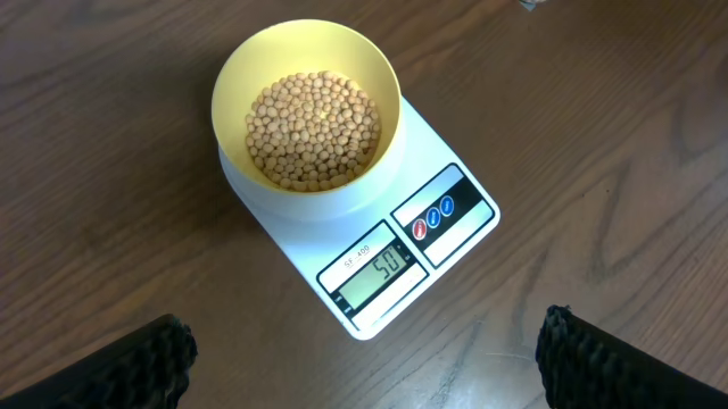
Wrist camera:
Prompt: how far should the hand go to the side and up or down to be in front of the pale yellow bowl seen at (x=302, y=46)
Response: Left: 1.8 in, then up: 2.3 in

Prompt: the depth at the white scale seen at (x=370, y=256)?
Response: About 10.9 in

Prompt: Camera-to-pale yellow bowl seen at (x=302, y=46) range?
Response: About 10.2 in

